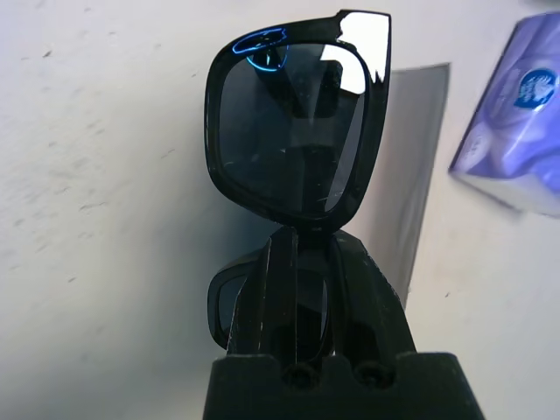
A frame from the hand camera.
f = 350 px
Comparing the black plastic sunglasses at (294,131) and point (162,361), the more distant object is point (162,361).
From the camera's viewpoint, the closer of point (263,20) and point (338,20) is point (338,20).
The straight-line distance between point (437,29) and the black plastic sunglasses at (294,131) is 6.6 inches.
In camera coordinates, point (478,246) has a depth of 11.7 inches.
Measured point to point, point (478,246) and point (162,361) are 10.5 inches apart.
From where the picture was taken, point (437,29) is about 8.5 inches away.
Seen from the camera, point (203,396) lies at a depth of 8.7 inches.
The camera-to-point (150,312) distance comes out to 7.5 inches.
